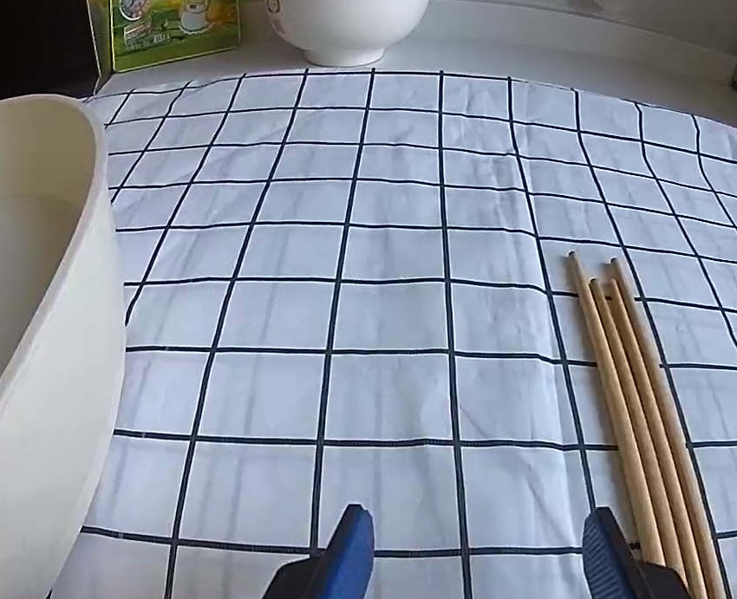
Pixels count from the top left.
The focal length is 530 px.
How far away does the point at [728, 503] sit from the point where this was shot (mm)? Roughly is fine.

It's roughly 153 mm from the lens.

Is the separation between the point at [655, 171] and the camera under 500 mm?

Yes

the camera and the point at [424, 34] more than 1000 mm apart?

No

